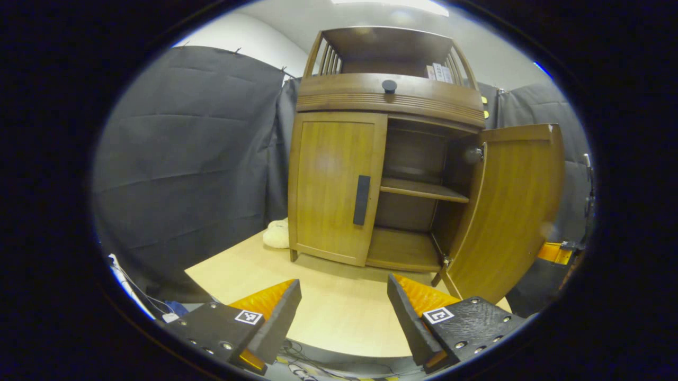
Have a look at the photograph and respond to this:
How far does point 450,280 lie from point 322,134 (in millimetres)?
693

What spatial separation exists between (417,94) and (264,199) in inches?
53.26

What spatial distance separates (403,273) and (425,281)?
11.2 centimetres

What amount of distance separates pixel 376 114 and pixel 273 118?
1282 millimetres

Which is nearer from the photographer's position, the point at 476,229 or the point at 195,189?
the point at 476,229

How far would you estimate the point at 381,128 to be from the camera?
1.466 ft

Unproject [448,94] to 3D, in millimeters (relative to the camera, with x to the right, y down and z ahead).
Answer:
(324, -334, 339)

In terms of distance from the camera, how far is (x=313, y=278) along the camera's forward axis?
600 millimetres

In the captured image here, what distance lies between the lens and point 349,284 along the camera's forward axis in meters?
0.58

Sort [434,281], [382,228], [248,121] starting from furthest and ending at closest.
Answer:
1. [248,121]
2. [382,228]
3. [434,281]

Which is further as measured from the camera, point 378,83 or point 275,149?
point 275,149

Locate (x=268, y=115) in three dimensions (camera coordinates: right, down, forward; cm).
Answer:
(-64.4, -81.6, 130.2)

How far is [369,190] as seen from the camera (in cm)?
49.8

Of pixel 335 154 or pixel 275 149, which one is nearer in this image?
pixel 335 154

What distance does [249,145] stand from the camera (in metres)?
1.18

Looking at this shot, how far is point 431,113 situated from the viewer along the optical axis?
0.38 metres

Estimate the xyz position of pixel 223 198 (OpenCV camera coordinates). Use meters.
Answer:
(-0.843, 0.039, 1.025)

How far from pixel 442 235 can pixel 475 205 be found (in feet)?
0.87

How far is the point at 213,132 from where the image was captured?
874 mm

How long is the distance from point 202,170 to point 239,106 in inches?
25.42

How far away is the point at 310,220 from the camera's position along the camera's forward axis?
600 mm

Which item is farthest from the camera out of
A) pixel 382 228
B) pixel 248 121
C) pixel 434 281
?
pixel 248 121

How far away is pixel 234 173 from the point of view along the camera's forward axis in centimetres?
109.3
